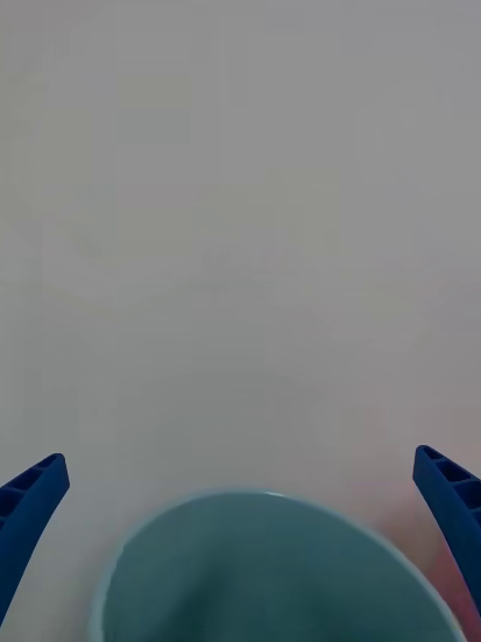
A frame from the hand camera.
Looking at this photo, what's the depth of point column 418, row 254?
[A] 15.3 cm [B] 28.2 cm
[B] 28.2 cm
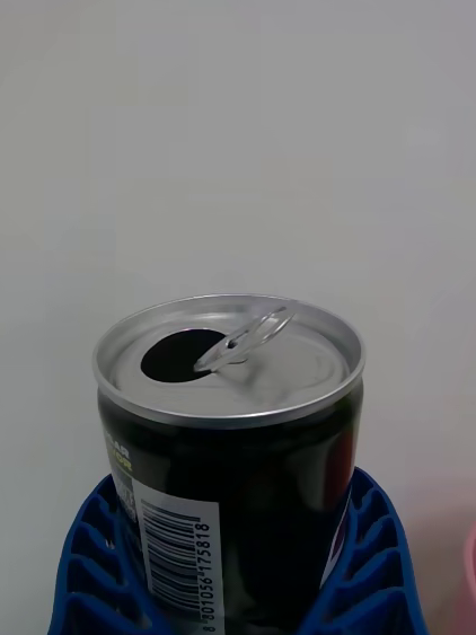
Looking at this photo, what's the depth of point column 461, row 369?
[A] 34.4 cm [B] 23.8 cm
[B] 23.8 cm
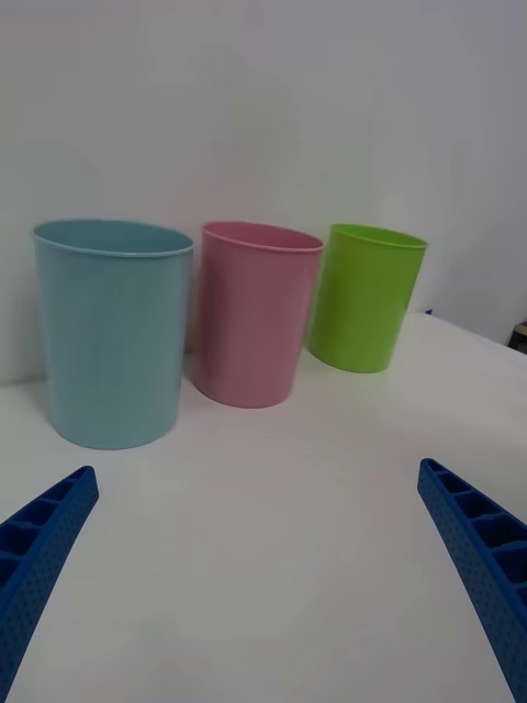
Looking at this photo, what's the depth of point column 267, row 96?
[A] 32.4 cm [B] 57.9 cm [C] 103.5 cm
[B] 57.9 cm
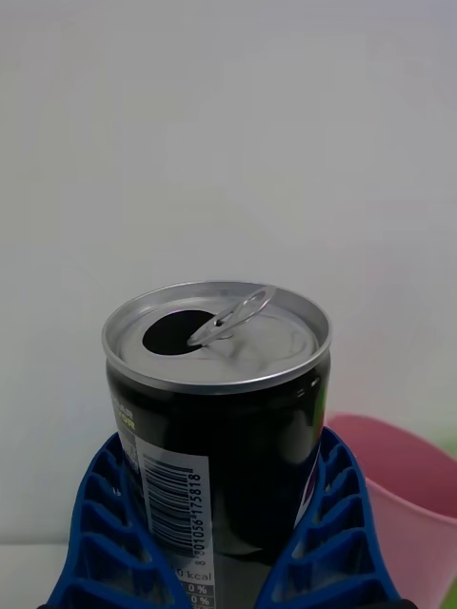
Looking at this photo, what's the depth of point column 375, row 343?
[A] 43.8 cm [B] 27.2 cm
[A] 43.8 cm
